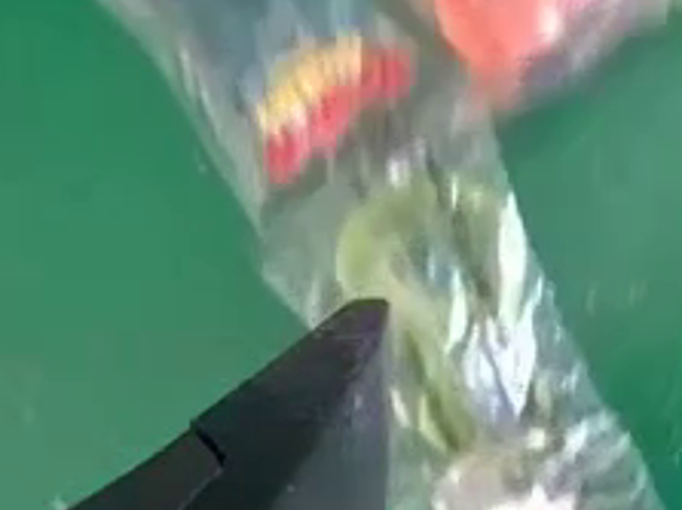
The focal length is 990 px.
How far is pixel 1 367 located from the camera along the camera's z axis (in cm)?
15.7

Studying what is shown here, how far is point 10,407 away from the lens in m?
0.155

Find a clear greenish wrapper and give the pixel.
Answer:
(490, 422)

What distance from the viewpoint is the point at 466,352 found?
140 mm

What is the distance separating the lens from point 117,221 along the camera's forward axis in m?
0.159

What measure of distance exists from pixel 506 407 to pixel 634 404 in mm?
18

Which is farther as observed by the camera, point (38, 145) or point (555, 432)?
point (38, 145)

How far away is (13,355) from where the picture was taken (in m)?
0.157

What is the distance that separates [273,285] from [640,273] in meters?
0.054

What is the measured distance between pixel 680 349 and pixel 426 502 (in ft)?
0.137

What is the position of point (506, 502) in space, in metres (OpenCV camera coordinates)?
(0.023, 0.034, 0.137)

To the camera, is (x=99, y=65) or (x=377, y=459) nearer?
(x=377, y=459)

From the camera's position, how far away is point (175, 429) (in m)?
0.150

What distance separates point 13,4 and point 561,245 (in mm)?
99

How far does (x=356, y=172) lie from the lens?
147mm

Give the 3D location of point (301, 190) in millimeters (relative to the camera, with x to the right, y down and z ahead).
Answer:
(-5, -10, 149)

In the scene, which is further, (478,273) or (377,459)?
(478,273)

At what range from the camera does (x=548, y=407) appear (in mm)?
139
